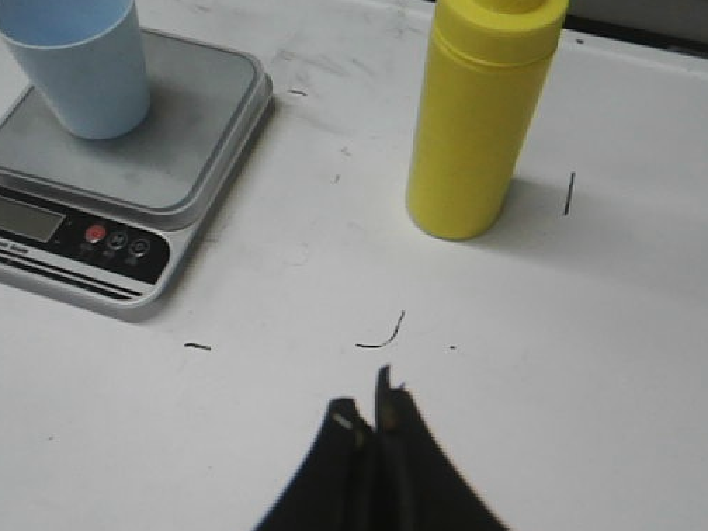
Along the camera's viewing axis, the bottle at (483, 100) is 0.340 m out.
Along the camera's viewing axis, the cup at (69, 47) is 0.356 m out.
Along the camera's viewing axis, the scale at (111, 177) is 0.420 m out.
Along the camera's viewing axis, pixel (257, 135) is 0.491 m out.
Along the camera's viewing axis, pixel (630, 250) is 0.448 m out.
Along the camera's viewing axis, pixel (231, 417) is 0.380 m out.
The range from the camera to pixel (496, 502) is 0.359 m.
The depth at pixel (337, 224) is 0.452 m.
